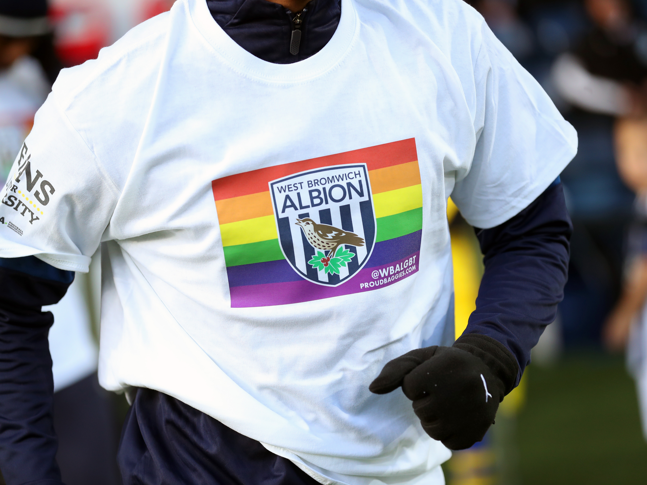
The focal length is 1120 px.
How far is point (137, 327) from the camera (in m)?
1.36
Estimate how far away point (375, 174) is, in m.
1.30
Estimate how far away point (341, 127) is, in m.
1.28
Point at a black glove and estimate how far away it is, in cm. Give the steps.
Position in the image: (453, 387)
Edge pixels: (371, 392), (515, 380)
Size in the image = sqrt((515 - 371)^2 + (392 - 380)^2) = 144 px
Real size: about 16.0 cm
Depth = focal length * real size / size in the image = 1120 * 16.0 / 144 = 124.4 cm
